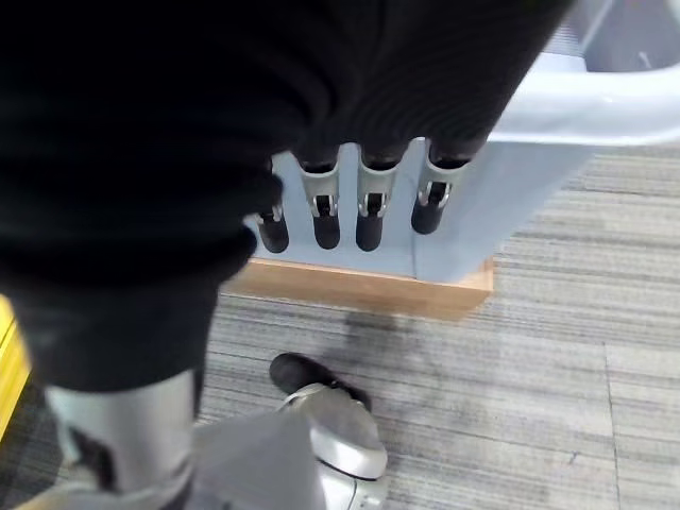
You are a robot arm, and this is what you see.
depth from camera for point (478, 44)
Answer in cm. Number only.
Answer:
6.4
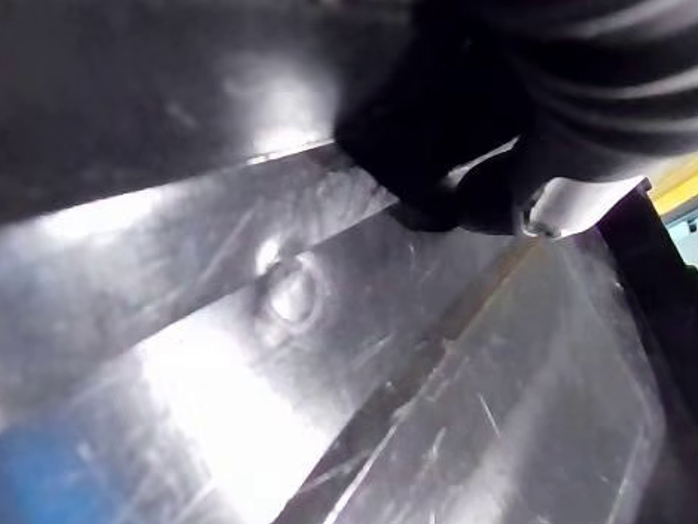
depth from camera for point (591, 341)
Answer in cm. Number only.
Answer:
14.9
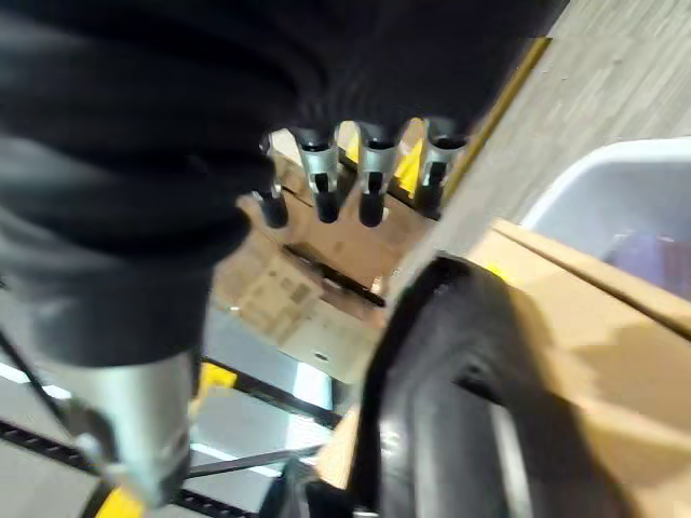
depth from camera for point (674, 127)
Answer in cm. Number only.
Answer:
77.7
